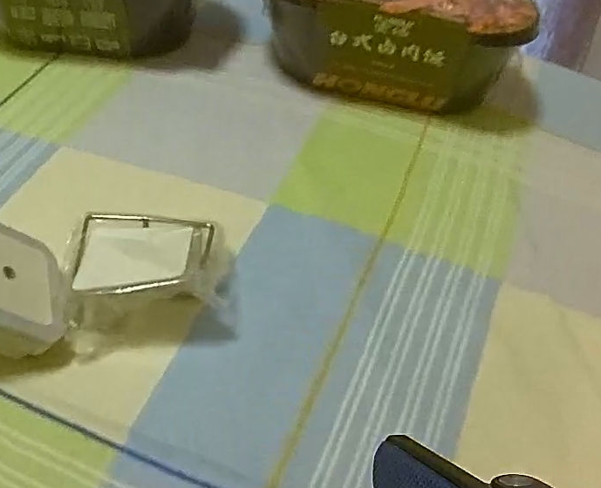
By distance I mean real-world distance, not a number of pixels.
spatial distance the point at (x=208, y=152) to the point at (x=399, y=328): 16.7 centimetres.
spatial distance the point at (x=585, y=344) to the point at (x=197, y=83): 31.4 centimetres.
spatial distance the point at (x=584, y=175) to the point at (x=331, y=234): 20.9 centimetres.
the point at (x=208, y=152) distance from viewpoint: 40.9 centimetres.
farther from camera (the point at (x=331, y=234) vs the point at (x=197, y=83)): The point at (x=197, y=83).
the point at (x=585, y=344)/the point at (x=584, y=175) closer to camera: The point at (x=585, y=344).
the point at (x=303, y=139) vs the point at (x=399, y=328) nearer: The point at (x=399, y=328).
